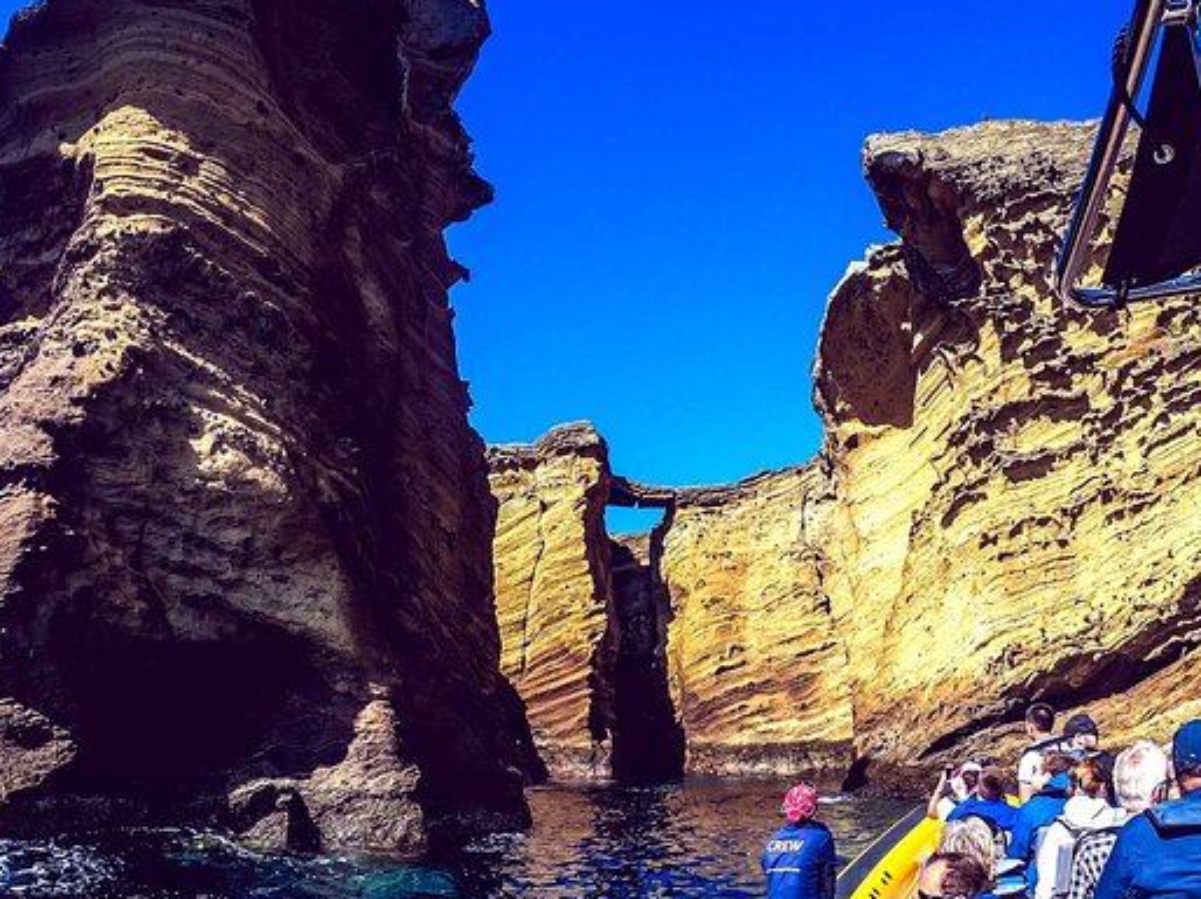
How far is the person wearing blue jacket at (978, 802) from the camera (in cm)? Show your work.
Endpoints: (947, 815), (1017, 815)
Physical size ≈ 35.6 cm
Apparent size = 1017 - 947 = 70 px
Focal length ≈ 1150 px
Depth = focal length × physical size / apparent size = 1150 × 35.6 / 70 = 584.9 cm
